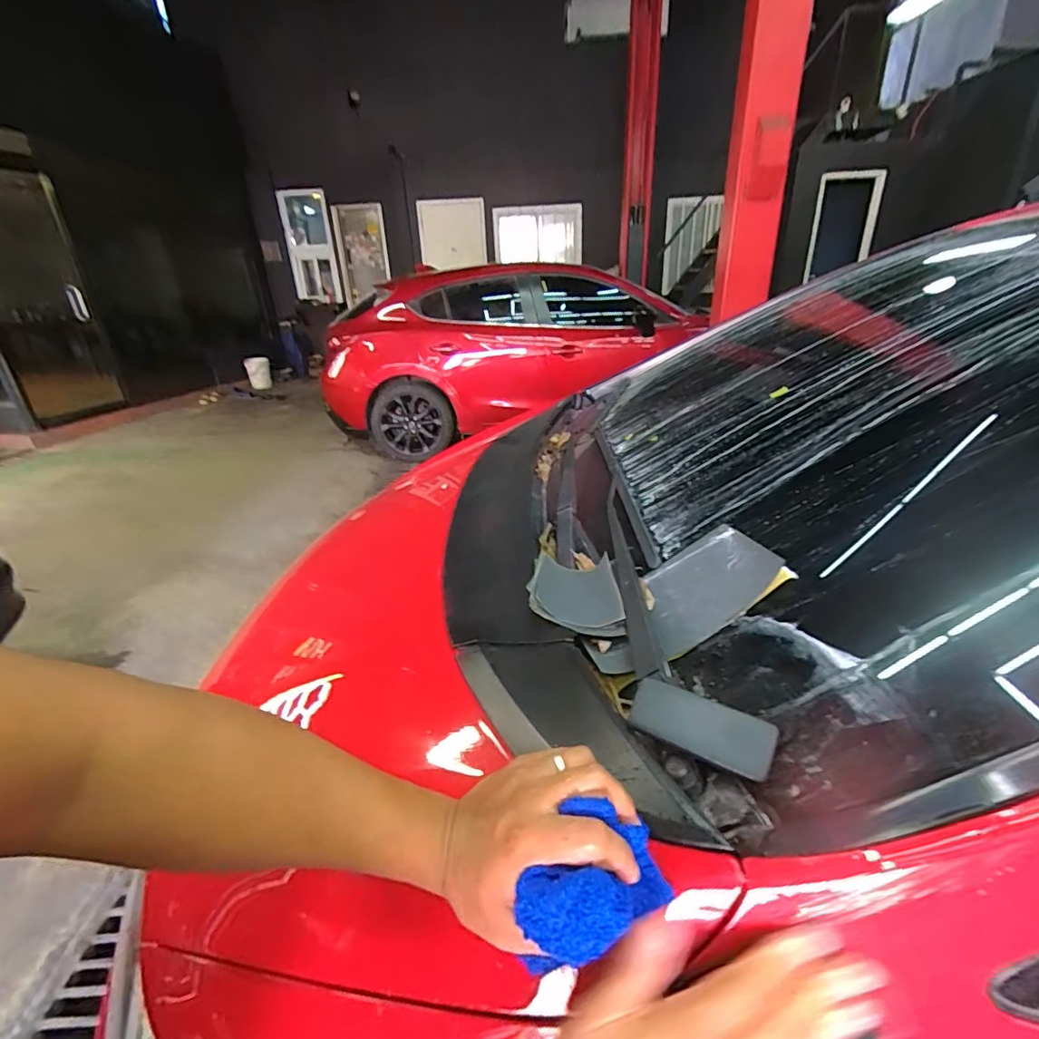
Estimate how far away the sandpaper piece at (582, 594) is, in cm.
65.1
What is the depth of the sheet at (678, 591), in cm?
58.9
